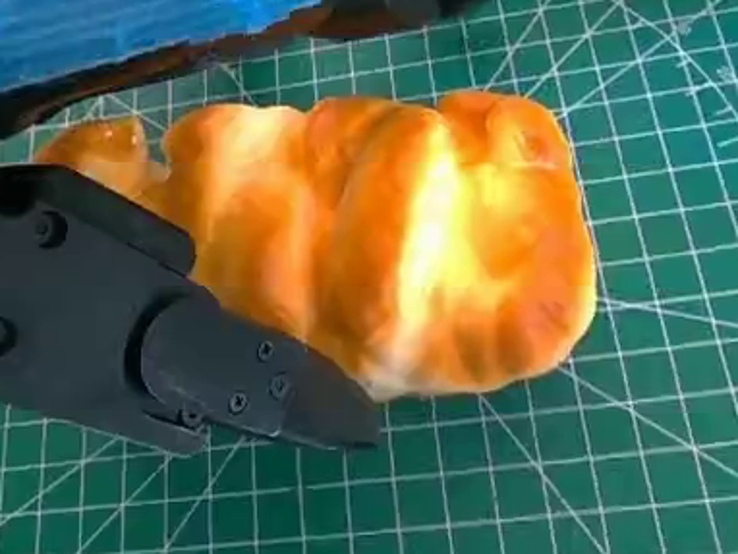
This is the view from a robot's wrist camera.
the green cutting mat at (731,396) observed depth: 6.0 inches
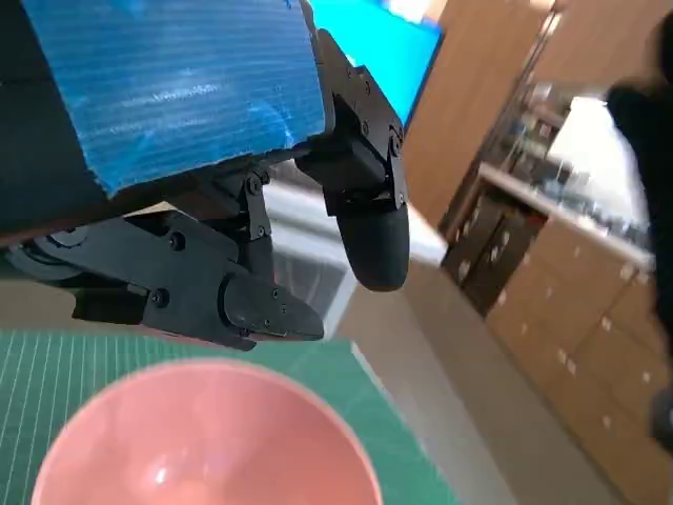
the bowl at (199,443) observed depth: 12.5 inches
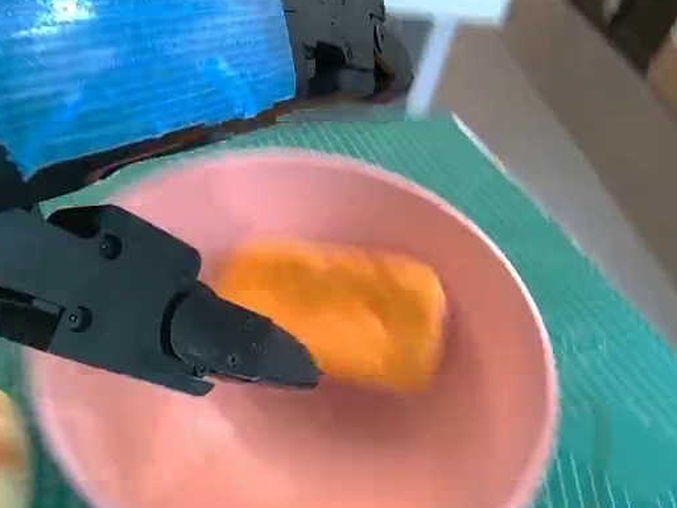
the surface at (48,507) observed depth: 8.6 inches
